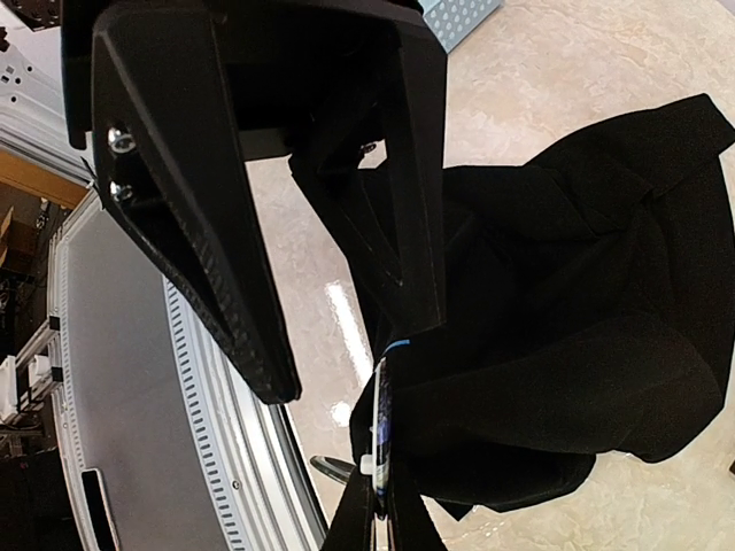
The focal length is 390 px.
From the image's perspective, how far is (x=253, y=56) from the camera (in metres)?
0.077

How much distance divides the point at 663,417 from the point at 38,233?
401.7 centimetres

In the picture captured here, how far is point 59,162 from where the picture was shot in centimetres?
55.0

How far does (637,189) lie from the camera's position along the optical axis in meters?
0.276

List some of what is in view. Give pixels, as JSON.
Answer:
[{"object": "brooch", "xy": [383, 431]}]

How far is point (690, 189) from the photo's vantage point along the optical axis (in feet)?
0.849

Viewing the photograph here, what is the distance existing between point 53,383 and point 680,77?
3.577 ft

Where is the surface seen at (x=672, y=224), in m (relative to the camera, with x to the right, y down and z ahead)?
(0.255, -0.044, 0.261)

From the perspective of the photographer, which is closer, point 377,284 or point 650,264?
point 377,284

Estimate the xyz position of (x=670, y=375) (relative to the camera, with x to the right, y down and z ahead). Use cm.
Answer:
(22.5, 7.5, 22.8)

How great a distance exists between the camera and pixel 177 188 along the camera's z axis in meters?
0.058

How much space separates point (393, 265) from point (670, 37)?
473 mm

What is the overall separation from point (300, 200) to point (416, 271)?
0.359 meters

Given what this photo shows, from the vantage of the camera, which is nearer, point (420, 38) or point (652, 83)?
point (420, 38)

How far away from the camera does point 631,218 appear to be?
275 mm

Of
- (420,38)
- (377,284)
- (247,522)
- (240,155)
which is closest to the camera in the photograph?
(240,155)

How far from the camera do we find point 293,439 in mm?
369

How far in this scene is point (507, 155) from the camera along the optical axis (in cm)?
35.1
